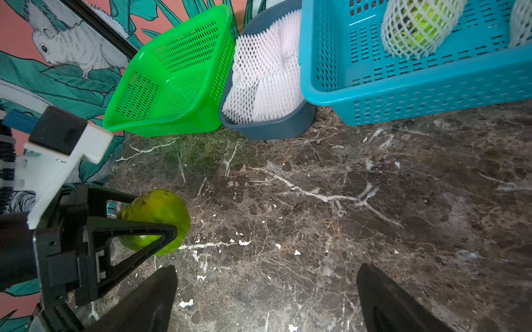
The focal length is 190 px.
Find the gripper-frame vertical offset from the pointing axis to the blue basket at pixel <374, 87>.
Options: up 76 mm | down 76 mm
up 76 mm

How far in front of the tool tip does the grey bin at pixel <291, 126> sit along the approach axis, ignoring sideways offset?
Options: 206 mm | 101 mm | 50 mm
206 mm

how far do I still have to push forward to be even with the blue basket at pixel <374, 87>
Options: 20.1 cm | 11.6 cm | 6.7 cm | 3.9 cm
11.6 cm

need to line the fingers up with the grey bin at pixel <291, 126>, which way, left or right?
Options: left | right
right

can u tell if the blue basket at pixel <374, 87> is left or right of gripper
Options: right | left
right

